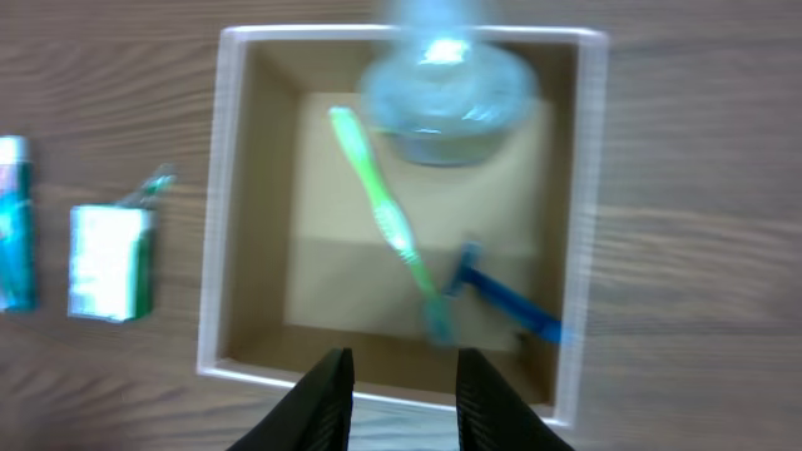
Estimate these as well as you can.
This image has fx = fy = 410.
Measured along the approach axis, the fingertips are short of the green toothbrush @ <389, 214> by 20.7 cm.
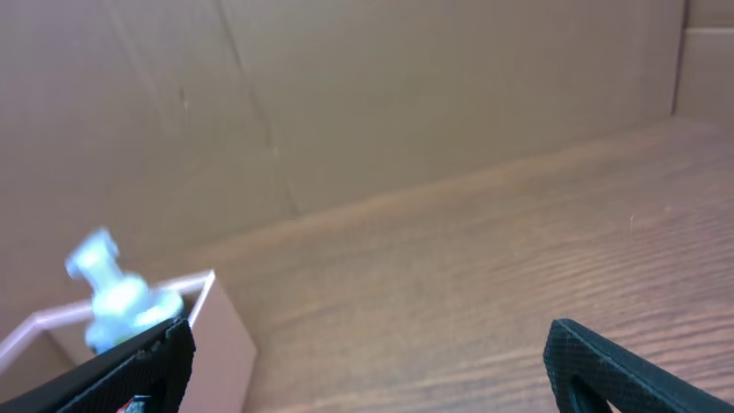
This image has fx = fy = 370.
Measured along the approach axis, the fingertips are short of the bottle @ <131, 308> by 16.4 cm.
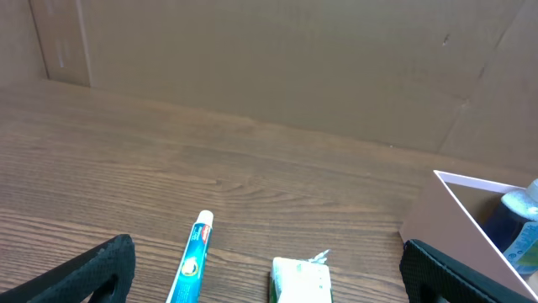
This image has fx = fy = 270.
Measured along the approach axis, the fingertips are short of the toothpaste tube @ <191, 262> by 11.5 cm.
